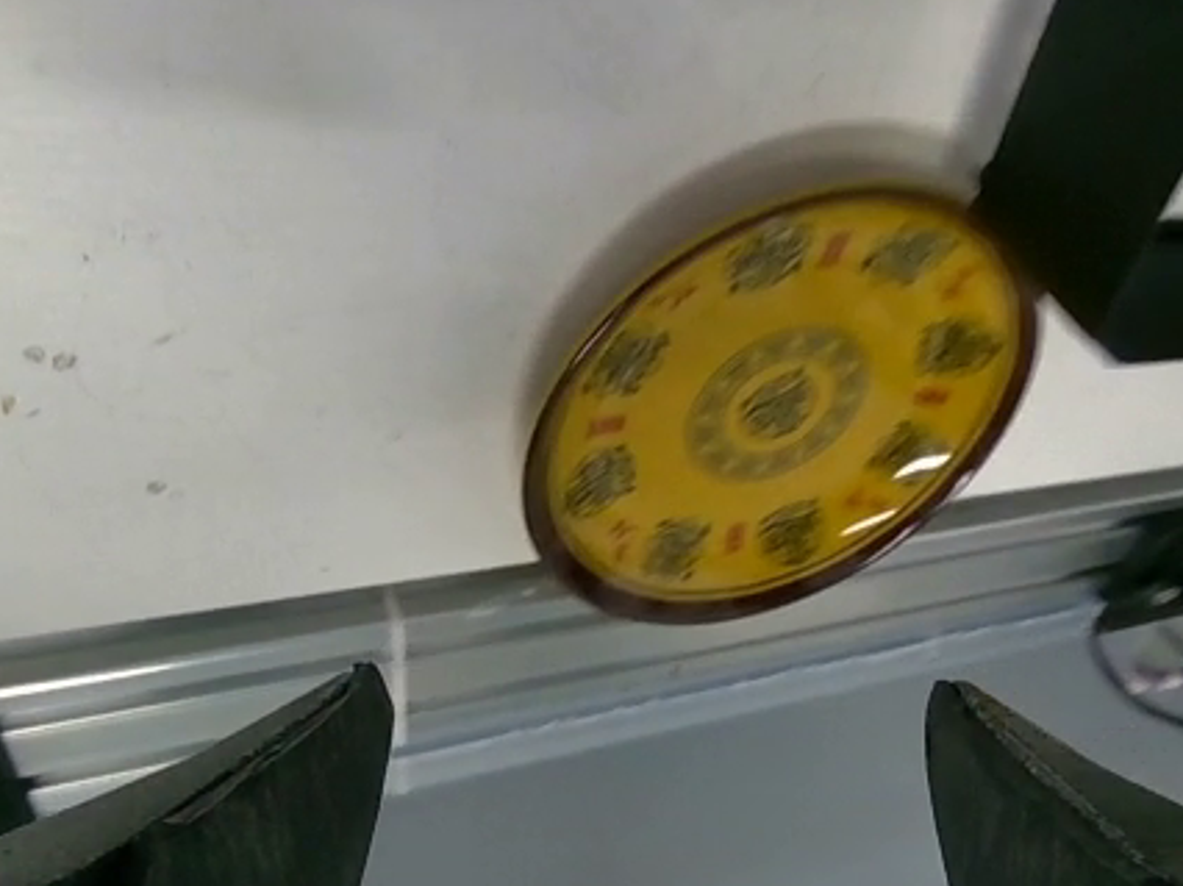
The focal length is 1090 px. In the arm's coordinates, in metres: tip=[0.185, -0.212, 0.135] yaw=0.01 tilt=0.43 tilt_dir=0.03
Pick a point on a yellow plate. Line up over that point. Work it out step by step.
Yellow plate: at (792, 393)
Going straight down, the gripper lands at: (421, 220)
Gap right in the image ≈ 0.090 m
Gap up in the image ≈ -0.075 m
Image right, in the arm's axes = (cos(yaw), sin(yaw)) = (cos(0.01), sin(0.01)) = (1.000, 0.010)
Image up, in the arm's axes = (-sin(yaw), cos(yaw)) = (-0.010, 1.000)
Move = gap right × image right + gap up × image up = 0.090 × (1.000, 0.010) + (-0.075) × (-0.010, 1.000) = (0.091, -0.074) m
Target = tip + move = (0.185, -0.212) + (0.091, -0.074) = (0.276, -0.286) m
Length of the move = √(0.091² + (-0.074)²) = 0.117 m
Already lined up (within 0.02 m)? 0.117 ≥ 0.02, so no
